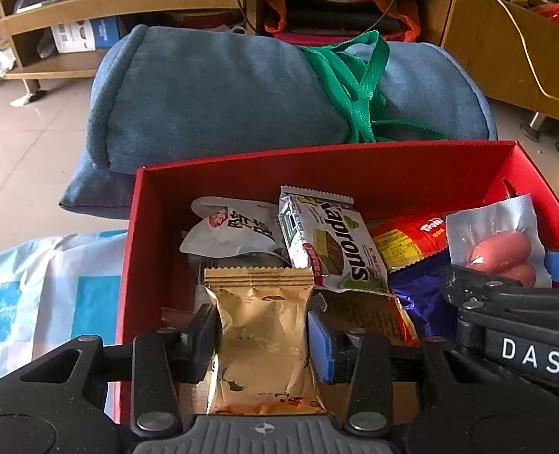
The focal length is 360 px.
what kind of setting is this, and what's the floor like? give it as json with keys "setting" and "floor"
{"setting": "indoors, with wooden furniture in the background", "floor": "light-coloured tiles"}

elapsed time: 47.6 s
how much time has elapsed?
47.6 seconds

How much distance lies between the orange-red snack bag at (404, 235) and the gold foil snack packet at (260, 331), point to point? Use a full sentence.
A straight line from the orange-red snack bag at (404, 235) to the gold foil snack packet at (260, 331) would be 13.8 centimeters long.

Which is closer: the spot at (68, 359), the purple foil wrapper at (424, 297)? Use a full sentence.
When the spot at (68, 359) and the purple foil wrapper at (424, 297) are compared by distance to the camera, the closer is the spot at (68, 359).

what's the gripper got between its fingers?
a gold foil packet

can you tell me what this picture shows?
a black gripper reaches into an open red box of packaged snacks, with a rolled blue-grey cushion or fabric bundle tied with green ribbon behind it.

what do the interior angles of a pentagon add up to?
the interior angles of a pentagon add up to 540 degrees.

